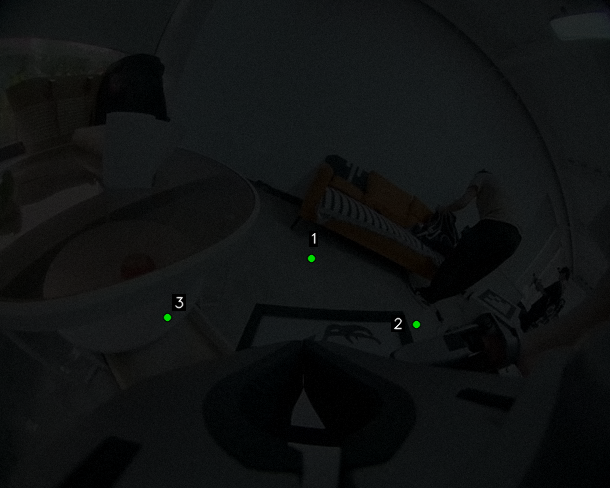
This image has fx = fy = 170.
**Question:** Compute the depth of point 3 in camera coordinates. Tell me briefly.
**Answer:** Around 0.295 m.

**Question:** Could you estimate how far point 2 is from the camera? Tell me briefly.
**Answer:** 1.096 m.

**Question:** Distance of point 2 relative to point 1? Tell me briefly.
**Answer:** Approximately 0.937 m.

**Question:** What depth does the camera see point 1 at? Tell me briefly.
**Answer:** Roughly 1.182 m.

